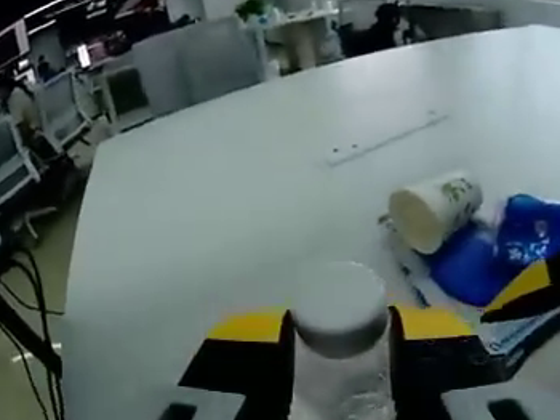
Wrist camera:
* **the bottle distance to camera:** 10.0 cm
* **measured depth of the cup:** 29.8 cm
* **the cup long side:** 9.4 cm
